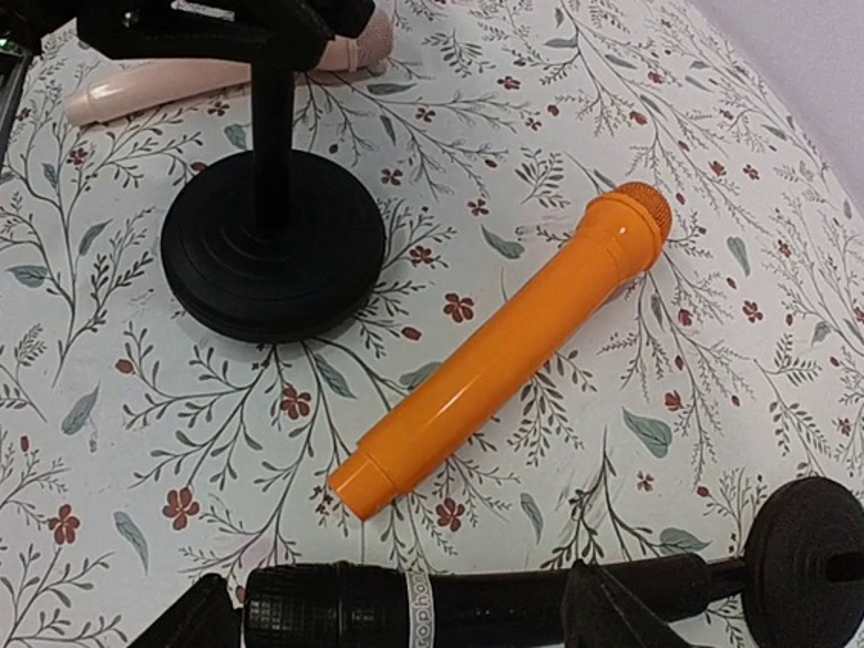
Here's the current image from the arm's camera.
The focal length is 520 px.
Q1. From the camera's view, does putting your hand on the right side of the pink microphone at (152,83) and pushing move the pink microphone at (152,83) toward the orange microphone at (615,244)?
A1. no

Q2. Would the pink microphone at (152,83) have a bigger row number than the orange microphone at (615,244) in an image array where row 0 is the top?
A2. no

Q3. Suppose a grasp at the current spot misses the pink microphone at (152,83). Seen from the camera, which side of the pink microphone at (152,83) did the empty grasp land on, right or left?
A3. right

